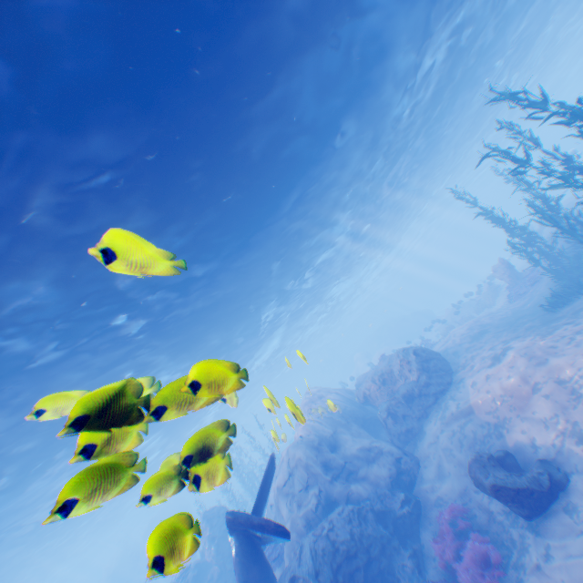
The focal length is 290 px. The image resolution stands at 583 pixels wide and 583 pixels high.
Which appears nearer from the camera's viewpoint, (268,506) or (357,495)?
(357,495)

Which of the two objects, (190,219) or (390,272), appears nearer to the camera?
(190,219)

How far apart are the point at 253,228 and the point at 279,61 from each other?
7010mm

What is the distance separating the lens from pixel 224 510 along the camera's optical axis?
63.1 ft

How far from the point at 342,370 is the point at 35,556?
48235 mm

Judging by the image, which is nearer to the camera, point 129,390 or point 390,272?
point 129,390

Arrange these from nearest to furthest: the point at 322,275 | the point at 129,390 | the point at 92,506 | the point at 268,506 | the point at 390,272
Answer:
the point at 92,506, the point at 129,390, the point at 268,506, the point at 322,275, the point at 390,272

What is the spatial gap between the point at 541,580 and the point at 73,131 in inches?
594

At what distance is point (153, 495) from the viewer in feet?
9.65

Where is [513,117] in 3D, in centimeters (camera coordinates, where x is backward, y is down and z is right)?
(-3769, -2244, 2868)

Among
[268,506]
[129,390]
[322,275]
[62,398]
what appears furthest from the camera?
[322,275]

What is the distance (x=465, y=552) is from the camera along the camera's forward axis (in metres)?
8.12

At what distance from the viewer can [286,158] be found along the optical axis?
41.4 feet

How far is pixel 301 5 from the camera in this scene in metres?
8.36

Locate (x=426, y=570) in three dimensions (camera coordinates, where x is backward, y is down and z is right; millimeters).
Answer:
(-9492, 9092, 4405)

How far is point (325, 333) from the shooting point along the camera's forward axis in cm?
5969

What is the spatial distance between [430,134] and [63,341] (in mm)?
26060

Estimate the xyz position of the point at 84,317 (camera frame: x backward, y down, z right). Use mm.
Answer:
(-11062, 985, -7865)

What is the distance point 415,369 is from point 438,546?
24.1 feet

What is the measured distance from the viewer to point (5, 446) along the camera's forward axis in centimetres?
1337

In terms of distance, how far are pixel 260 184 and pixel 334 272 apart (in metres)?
19.7

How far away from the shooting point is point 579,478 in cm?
720

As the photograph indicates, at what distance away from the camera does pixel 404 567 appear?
974 centimetres
